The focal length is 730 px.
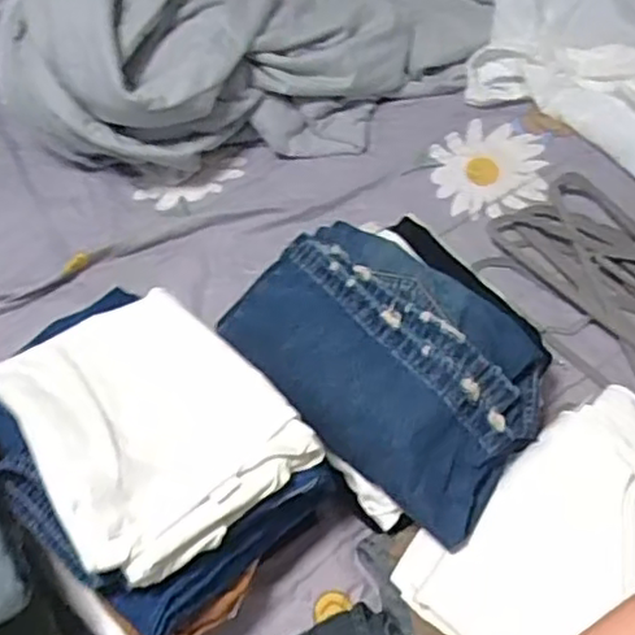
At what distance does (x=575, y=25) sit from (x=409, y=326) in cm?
63.8

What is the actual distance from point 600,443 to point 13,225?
835 mm

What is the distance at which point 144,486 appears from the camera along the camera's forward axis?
26.40 inches

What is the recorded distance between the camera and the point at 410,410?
29.21 inches

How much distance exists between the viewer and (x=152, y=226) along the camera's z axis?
3.406 ft

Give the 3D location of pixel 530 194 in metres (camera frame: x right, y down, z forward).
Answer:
(0.305, -0.178, 1.049)

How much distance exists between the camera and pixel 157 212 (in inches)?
42.22

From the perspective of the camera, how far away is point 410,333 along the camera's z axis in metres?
0.78

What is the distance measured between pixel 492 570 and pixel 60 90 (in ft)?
2.61

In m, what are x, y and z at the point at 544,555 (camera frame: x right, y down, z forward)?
(0.219, 0.229, 0.739)

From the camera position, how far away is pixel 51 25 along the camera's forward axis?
951mm

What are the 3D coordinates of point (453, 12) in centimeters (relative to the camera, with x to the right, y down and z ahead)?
(22.4, -50.2, 117.0)

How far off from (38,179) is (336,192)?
469 millimetres

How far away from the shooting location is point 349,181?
1076mm

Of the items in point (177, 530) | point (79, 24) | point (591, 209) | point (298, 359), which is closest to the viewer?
point (177, 530)

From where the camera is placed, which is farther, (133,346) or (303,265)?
(303,265)

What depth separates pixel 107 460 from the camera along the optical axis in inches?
26.20

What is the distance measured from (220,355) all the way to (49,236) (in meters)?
0.42

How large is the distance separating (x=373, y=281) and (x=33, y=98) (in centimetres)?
57.2

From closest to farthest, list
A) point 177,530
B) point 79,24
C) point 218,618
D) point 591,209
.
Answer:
point 177,530, point 218,618, point 79,24, point 591,209

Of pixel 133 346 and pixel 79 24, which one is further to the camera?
pixel 79 24

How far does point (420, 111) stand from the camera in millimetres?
1112

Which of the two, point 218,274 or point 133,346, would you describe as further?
point 218,274
